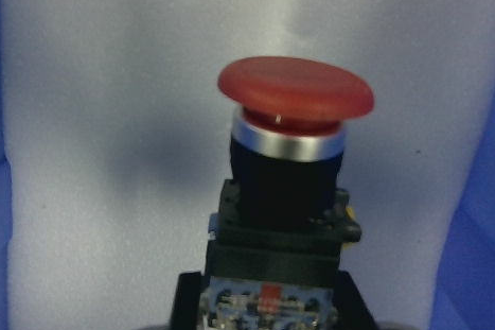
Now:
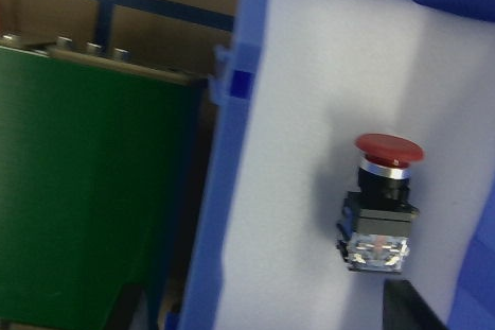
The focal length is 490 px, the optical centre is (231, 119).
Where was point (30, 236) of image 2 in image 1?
out of view
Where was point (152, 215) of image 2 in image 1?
out of view
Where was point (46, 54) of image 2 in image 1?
out of view
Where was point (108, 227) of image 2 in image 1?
out of view
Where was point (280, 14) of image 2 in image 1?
out of view
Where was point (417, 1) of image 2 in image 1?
out of view
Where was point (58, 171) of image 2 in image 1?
out of view
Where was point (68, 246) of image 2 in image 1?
out of view
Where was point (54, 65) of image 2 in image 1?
out of view
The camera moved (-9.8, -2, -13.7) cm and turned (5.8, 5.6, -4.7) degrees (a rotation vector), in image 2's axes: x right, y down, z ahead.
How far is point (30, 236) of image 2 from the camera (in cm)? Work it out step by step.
Match in image 1: out of view, so can't triangulate
Depth by eye ≈ 26.5 cm
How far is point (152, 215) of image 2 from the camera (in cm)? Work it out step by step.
Match in image 1: out of view, so can't triangulate
Depth by eye ≈ 26.7 cm
